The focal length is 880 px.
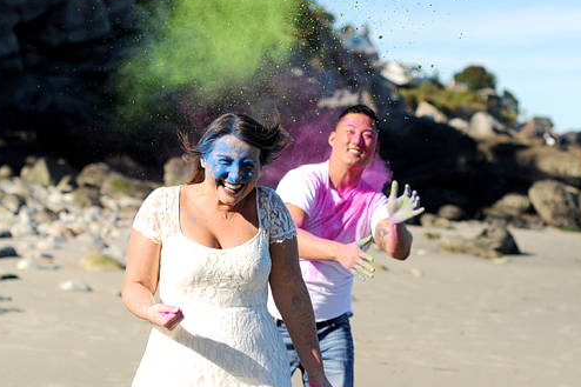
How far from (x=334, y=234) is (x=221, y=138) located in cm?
131

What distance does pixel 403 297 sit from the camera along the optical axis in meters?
11.1

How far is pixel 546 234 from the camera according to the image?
2156 centimetres

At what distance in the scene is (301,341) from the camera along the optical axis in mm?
3362

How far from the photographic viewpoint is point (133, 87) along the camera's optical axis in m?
6.56

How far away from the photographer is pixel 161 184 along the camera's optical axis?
66.1 ft

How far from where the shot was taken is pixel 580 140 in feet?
189

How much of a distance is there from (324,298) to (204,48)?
1.56 metres

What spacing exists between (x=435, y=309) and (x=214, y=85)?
255 inches

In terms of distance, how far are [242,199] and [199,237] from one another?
216mm

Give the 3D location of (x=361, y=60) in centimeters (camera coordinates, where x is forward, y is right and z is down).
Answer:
(503, 41, -76)

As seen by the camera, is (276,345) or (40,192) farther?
(40,192)

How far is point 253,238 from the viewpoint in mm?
3161

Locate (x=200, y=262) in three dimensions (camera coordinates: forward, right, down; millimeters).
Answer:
(3050, -306, 238)

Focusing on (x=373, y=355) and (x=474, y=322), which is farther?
(x=474, y=322)

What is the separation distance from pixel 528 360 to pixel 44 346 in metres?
4.36

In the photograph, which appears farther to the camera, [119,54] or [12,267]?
[119,54]

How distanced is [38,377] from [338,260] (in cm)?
338

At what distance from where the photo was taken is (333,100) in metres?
5.48

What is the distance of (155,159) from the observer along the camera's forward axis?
5.66 m

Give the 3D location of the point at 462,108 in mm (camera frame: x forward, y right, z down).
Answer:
(63374, 12499, -6154)

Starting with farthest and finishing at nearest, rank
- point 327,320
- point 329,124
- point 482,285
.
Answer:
point 482,285 → point 329,124 → point 327,320

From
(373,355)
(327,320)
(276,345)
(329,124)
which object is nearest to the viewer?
(276,345)
